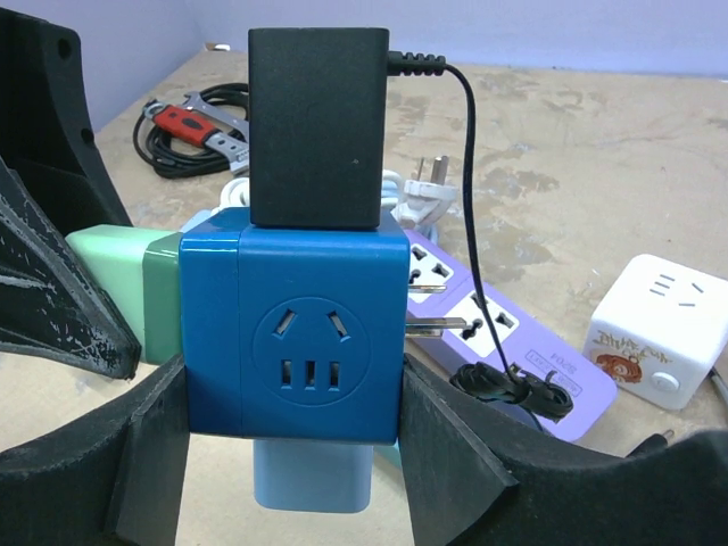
Question: Could a parallel gripper set to 4 centimetres close around the blue cube socket at column 294, row 292?
Answer: No.

Question: How much jaw opening does the black adapter at column 317, row 67 require? Tell me briefly.
Answer: Best guess: 3.3 centimetres.

Question: In terms of distance to the camera, which is greater: the black adapter at column 317, row 67 or the white cube socket at column 669, row 312? Tell me briefly.
Answer: Probably the white cube socket.

